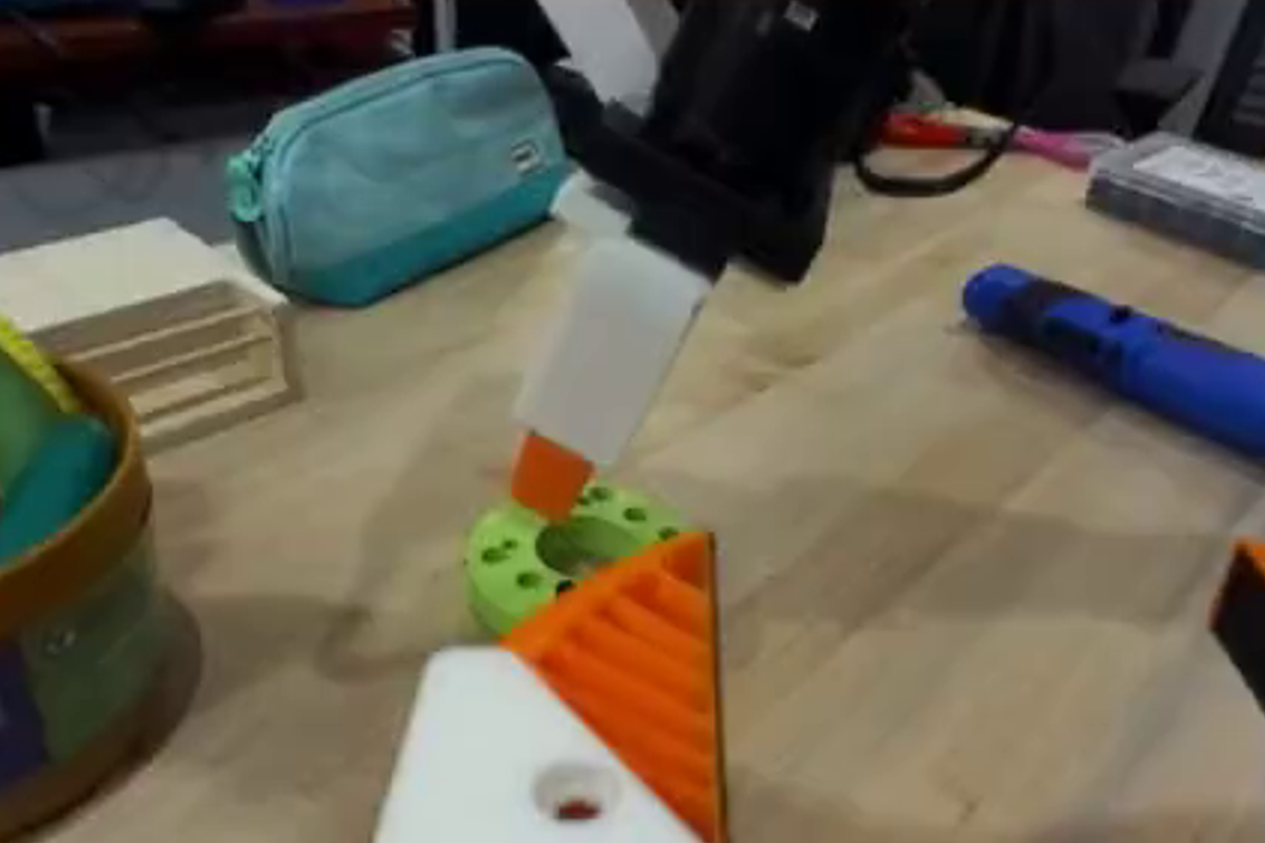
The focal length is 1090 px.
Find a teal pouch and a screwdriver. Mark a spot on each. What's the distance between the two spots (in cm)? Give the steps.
Teal pouch: pixel (399, 171), depth: about 59.4 cm
Screwdriver: pixel (1215, 387), depth: about 54.2 cm
Offset across the image: about 43.9 cm
Depth offset = 59.4 - 54.2 = 5.2 cm
Straight-line distance = sqrt(offset across the image^2 + depth offset^2) = sqrt(43.9^2 + 5.2^2) = 44.2 cm
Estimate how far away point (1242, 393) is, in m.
0.535
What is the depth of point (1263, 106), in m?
1.553
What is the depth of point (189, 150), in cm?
144.5
